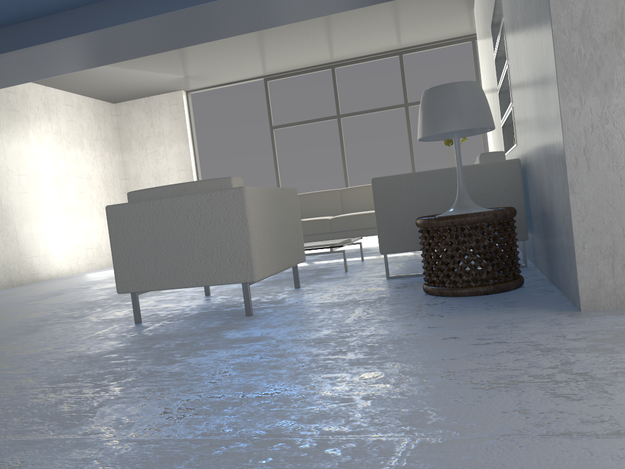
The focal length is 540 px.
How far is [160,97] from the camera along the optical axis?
8251mm

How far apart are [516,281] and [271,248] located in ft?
3.75

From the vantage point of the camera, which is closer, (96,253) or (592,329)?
(592,329)

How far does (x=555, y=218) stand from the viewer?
83.7 inches

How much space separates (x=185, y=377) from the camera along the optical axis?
5.25 ft

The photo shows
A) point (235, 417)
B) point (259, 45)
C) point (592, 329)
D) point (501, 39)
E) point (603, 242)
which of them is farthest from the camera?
point (259, 45)

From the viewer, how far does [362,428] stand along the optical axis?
1.08m

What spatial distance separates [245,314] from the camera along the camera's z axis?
254 centimetres

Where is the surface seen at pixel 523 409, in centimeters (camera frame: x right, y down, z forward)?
(42, 35, 108)

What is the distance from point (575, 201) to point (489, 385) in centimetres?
86

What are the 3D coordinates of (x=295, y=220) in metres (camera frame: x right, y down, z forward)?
(-0.10, -0.08, 3.10)

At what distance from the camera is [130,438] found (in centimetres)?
118

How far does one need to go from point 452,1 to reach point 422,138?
12.9 ft

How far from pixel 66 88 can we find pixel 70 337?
5.84 m

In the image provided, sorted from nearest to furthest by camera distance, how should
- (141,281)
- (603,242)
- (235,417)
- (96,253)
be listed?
(235,417)
(603,242)
(141,281)
(96,253)

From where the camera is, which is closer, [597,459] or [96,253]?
[597,459]

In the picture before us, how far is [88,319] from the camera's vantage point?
302 cm

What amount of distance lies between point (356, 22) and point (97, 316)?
450cm

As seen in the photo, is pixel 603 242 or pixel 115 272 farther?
pixel 115 272

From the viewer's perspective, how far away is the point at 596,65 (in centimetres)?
175

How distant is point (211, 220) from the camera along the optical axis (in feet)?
8.18

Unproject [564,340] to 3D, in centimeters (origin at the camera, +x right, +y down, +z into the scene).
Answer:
(70, 30, 151)

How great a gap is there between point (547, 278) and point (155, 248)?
1.85 metres
